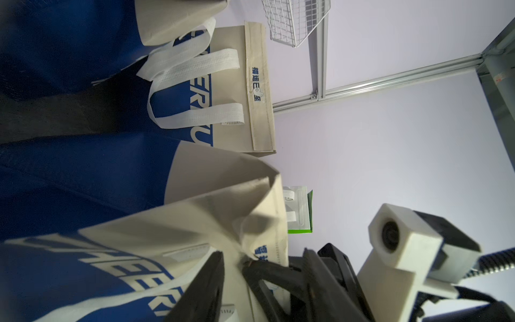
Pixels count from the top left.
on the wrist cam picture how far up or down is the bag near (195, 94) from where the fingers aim 1.9 inches up relative to the gripper axis.
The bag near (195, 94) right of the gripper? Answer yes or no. no
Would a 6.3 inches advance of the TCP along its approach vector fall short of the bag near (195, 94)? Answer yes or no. yes
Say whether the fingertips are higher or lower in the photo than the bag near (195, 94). The fingertips are lower in the photo.
